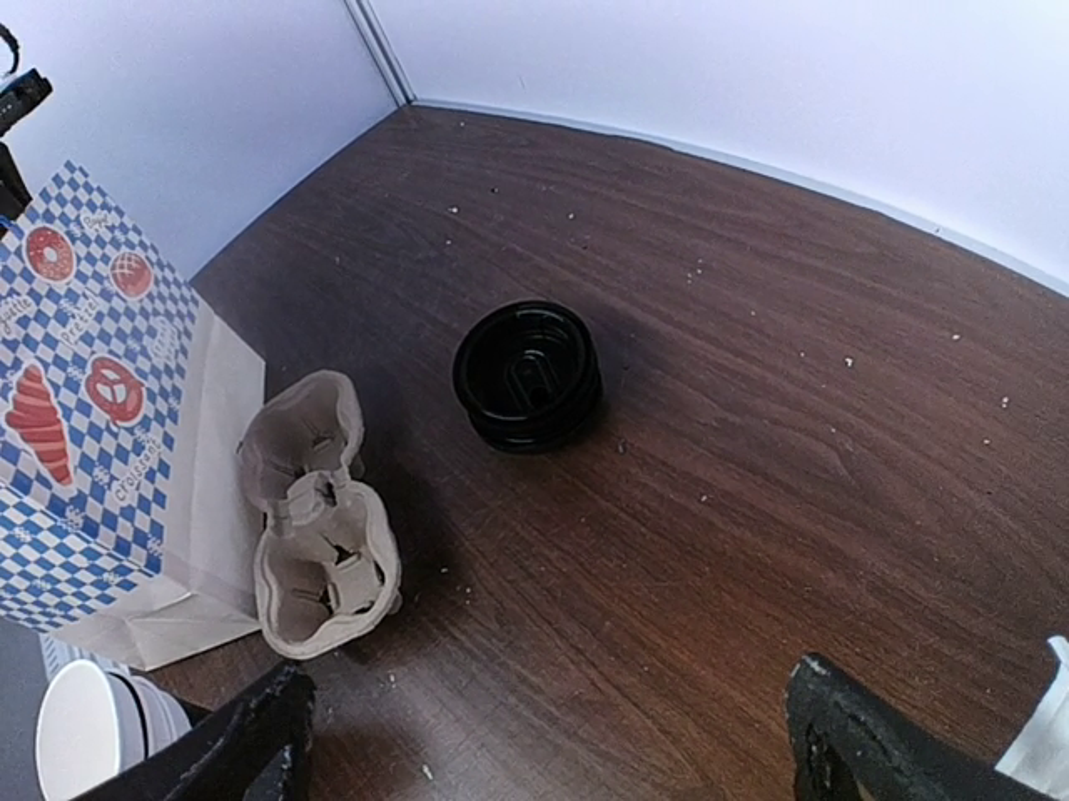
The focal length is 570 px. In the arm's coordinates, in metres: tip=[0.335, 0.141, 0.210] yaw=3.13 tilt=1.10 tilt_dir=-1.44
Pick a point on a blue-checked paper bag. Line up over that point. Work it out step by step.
Blue-checked paper bag: at (131, 392)
Where the gripper would land: (660, 742)
Offset right in the image: about -0.296 m
Offset up in the image: about 0.177 m
Image right, in the arm's axes = (cos(yaw), sin(yaw)) = (cos(3.13), sin(3.13)) = (-1.000, 0.012)
Image up, in the arm's axes = (-sin(yaw), cos(yaw)) = (-0.012, -1.000)
Move = offset right * image right + offset up * image up = -0.296 * (-1.000, 0.012) + 0.177 * (-0.012, -1.000) = (0.294, -0.181) m
Goal = tip + move = (0.335, 0.141) + (0.294, -0.181) = (0.629, -0.040) m
Length of the move = sqrt(0.294^2 + (-0.181)^2) = 0.345 m
Lined up already (within 0.02 m)? 0.345 >= 0.02, so no
